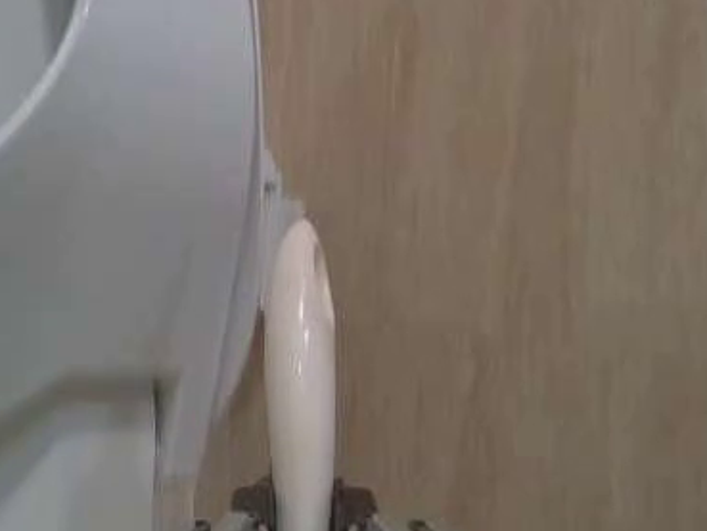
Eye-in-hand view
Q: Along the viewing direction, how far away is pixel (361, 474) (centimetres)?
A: about 57.8 cm
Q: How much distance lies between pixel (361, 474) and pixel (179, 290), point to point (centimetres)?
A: about 35.1 cm
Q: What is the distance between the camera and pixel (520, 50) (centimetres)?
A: about 54.0 cm
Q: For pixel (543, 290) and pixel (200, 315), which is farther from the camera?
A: pixel (543, 290)
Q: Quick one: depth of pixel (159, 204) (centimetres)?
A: about 24.9 cm
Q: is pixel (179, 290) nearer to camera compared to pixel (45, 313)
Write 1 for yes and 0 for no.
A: 0
